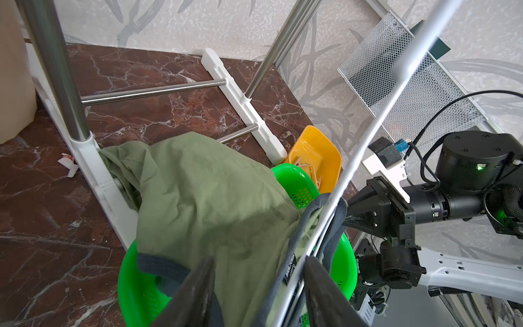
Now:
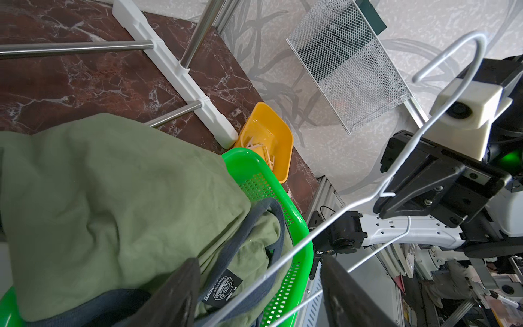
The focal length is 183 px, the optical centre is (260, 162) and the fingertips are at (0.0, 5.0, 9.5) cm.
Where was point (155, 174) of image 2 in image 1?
[221, 176]
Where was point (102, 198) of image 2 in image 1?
[188, 188]
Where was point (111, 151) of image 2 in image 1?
[195, 158]
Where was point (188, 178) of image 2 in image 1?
[244, 182]
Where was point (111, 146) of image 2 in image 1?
[195, 154]
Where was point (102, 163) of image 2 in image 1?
[189, 165]
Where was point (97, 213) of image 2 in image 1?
[184, 198]
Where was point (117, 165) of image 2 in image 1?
[198, 167]
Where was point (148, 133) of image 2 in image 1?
[218, 147]
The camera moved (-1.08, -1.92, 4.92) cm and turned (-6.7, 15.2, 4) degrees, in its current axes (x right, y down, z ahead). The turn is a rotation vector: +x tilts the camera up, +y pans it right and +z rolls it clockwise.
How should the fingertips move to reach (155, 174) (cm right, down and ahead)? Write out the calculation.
In image 1: (221, 176)
Lens distortion: small, but non-square pixels can throw off triangulation
Depth ≈ 22.5 cm
Right of the camera = (x - centre x) × depth / focal length = (155 - 260) × 22.5 / 183 = -12.9 cm
Down from the camera = (y - centre y) × depth / focal length = (174 - 162) × 22.5 / 183 = 1.5 cm
Offset = (right, down, depth) - fingertips = (-12.9, 1.5, 22.5) - (0.0, 5.0, 9.5) = (-12.9, -3.5, 13.0) cm
Would the fingertips close on that exact spot? no
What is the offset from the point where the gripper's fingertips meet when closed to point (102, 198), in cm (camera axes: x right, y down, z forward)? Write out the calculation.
In image 1: (188, 188)
Lens distortion: small
With the camera's turn undone = (188, 188) rotated by (6.7, -15.2, -4) degrees = (127, 176)
Shift in x = 127 - 102 = 25 px
Pixels from centre = 127 - 260 = -133 px
Depth = (focal length × move right - pixels from centre × move ahead) / shift = (183 × (-1.08) - (-133) × 4.92) / 25 = (-197.64 - (-654.36)) / 25 = 456.72 / 25 = 18.3 cm
Right of the camera ≈ -15.8 cm
Down from the camera ≈ 3.4 cm
Offset = (right, down, depth) - fingertips = (-15.8, 3.4, 18.3) - (0.0, 5.0, 9.5) = (-15.8, -1.6, 8.8) cm
Would the fingertips close on that exact spot? no
